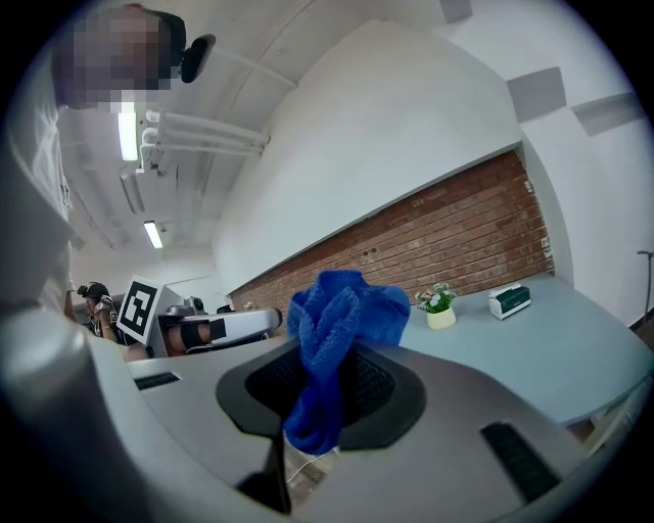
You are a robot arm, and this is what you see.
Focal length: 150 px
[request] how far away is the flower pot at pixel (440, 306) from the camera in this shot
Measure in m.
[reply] ~0.56 m.
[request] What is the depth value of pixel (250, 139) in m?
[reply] ~1.38 m.
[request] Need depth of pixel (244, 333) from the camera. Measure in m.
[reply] ~0.13 m.
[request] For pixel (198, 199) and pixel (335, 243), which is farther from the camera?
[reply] Pixel (198, 199).
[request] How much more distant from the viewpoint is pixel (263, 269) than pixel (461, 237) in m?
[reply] ~1.24 m.
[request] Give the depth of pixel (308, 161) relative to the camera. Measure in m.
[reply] ~1.15 m.
